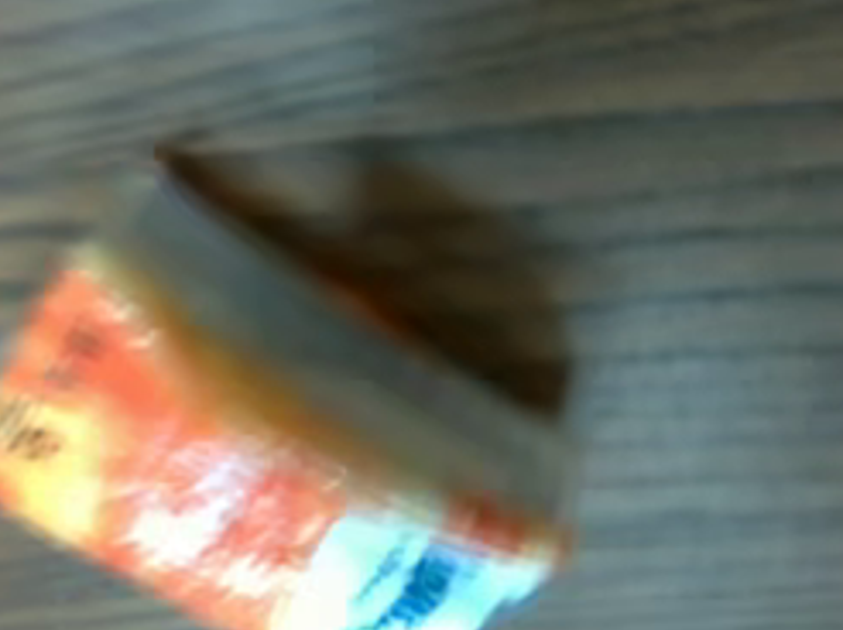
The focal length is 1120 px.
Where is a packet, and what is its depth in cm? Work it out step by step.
Position in the image: (224, 439)
Opposite edges: (35, 309), (500, 612)
Size in pixels = √((500 − 35)² + (612 − 309)²) = 555 px
True size ≈ 7.2 cm
Depth = focal length × true size ÷ size in pixels = 1120 × 7.2 ÷ 555 = 14.5 cm
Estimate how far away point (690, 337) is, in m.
0.157
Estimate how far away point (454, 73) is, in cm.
14.2
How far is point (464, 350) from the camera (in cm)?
16.4
